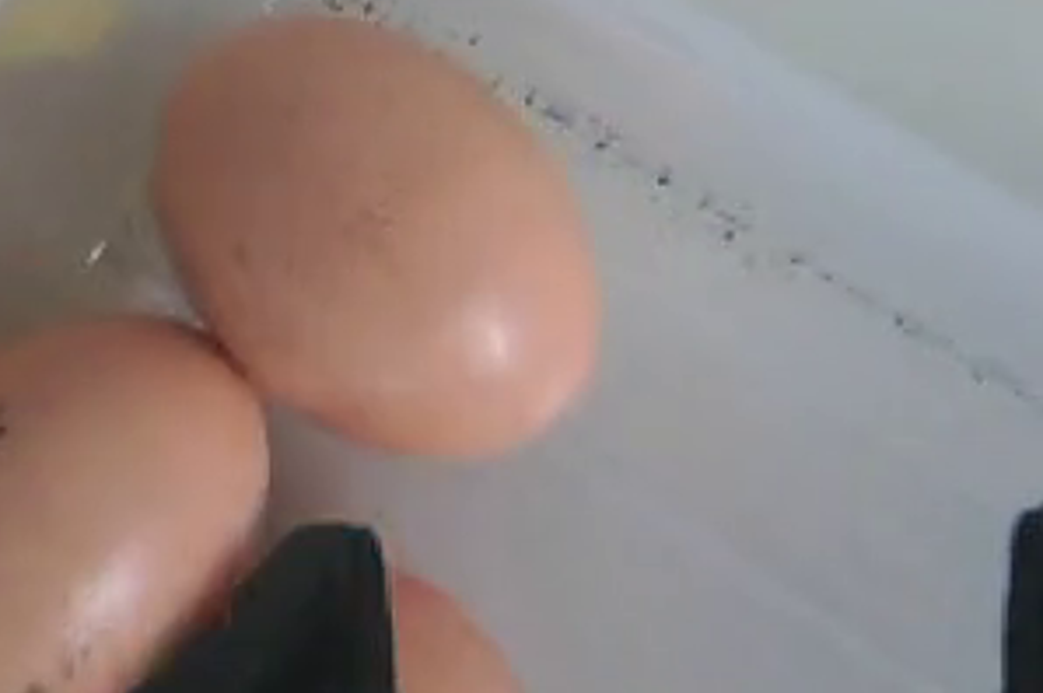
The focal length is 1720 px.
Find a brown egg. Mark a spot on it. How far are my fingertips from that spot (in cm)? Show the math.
Where the fingertips would meet: at (695, 647), depth ≈ 12.0 cm
Brown egg: at (372, 229), depth ≈ 18.3 cm
Ahead = object depth - fingertip depth = 18.3 - 12.0 = 6.3 cm
Right of the fingertips ≈ -3.3 cm
Down from the fingertips ≈ -2.7 cm
Total distance = √(ahead² + right² + down²) = √(6.3² + (-3.3)² + (-2.7)²) = 7.6 cm
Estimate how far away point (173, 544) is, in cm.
18.1
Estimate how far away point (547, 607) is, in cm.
21.9
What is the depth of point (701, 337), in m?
0.225
